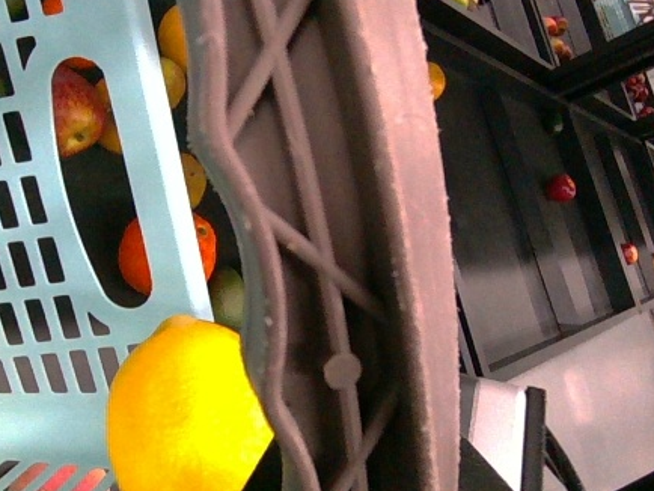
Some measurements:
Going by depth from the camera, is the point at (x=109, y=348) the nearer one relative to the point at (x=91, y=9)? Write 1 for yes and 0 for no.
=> 0
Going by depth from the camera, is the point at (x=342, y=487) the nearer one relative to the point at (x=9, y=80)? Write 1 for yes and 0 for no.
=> 1
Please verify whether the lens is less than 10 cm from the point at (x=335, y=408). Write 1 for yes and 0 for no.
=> 1
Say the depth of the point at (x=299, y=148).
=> 6.4 cm.
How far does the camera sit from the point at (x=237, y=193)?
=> 6.2 cm.
